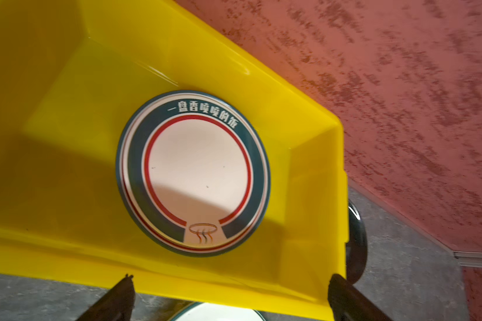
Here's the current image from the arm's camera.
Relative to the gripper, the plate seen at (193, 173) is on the left.
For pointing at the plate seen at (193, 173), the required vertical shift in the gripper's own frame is down.
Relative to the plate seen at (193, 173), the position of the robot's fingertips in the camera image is lower.
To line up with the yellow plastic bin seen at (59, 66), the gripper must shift left.
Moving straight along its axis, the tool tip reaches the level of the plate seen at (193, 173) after 16.5 cm.
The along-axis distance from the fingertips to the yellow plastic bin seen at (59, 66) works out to 18.2 cm.
